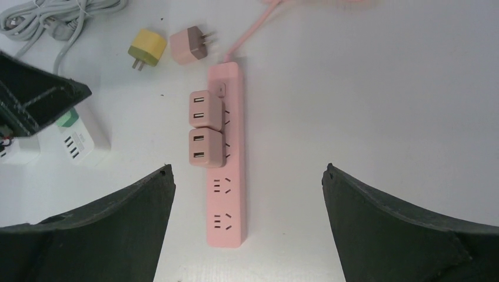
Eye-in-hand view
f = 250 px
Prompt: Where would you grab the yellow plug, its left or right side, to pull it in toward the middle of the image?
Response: Right

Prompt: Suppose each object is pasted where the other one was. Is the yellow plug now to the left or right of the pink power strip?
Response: Right

